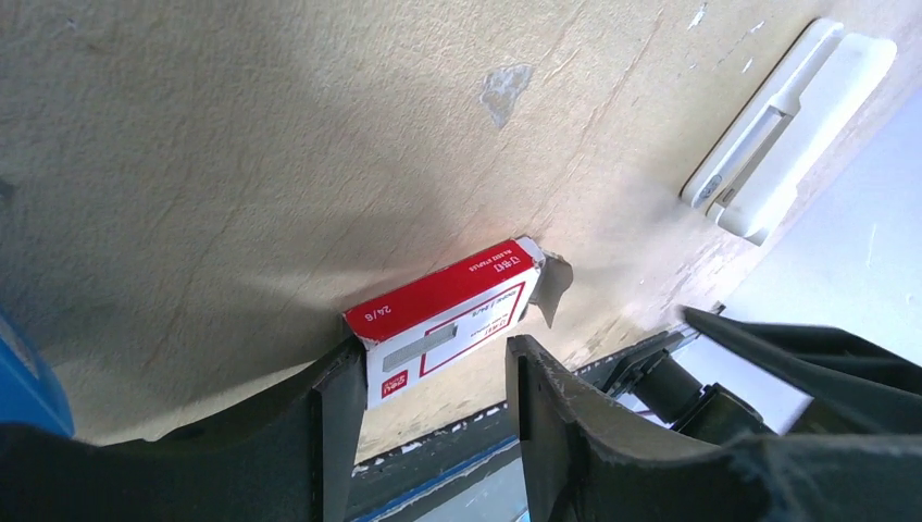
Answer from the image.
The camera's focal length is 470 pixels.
Prompt: How far must the arm move sideways so the gripper is aligned with the box seen at (427,323)?
Response: 0.5cm to the left

